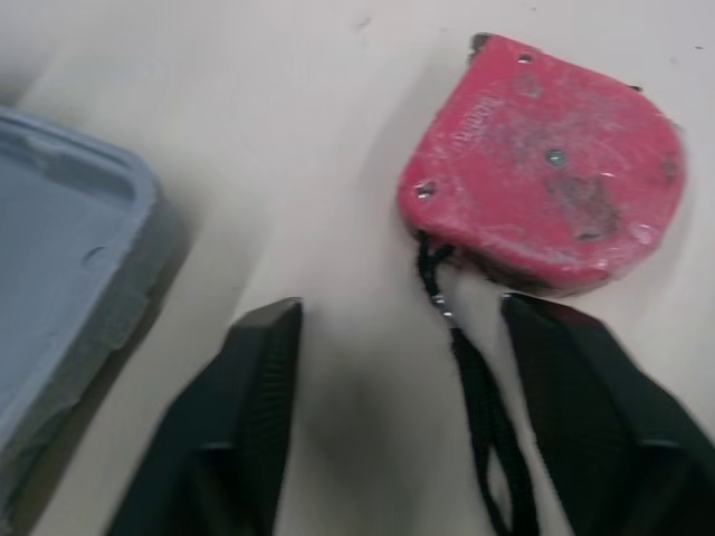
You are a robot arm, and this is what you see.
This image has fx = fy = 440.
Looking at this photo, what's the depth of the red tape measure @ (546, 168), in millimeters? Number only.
97
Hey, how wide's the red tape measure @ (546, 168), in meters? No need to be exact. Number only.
0.06
